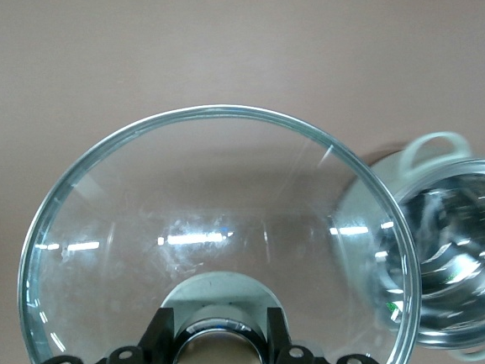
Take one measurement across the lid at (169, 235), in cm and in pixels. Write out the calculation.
Physical size ≈ 23.0 cm
Edge pixels: (29, 231), (411, 244)
Size in pixels = √((411 − 29)² + (244 − 231)²) = 382 px
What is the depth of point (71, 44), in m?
0.435
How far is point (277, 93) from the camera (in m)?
0.452
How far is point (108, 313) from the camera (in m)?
0.249
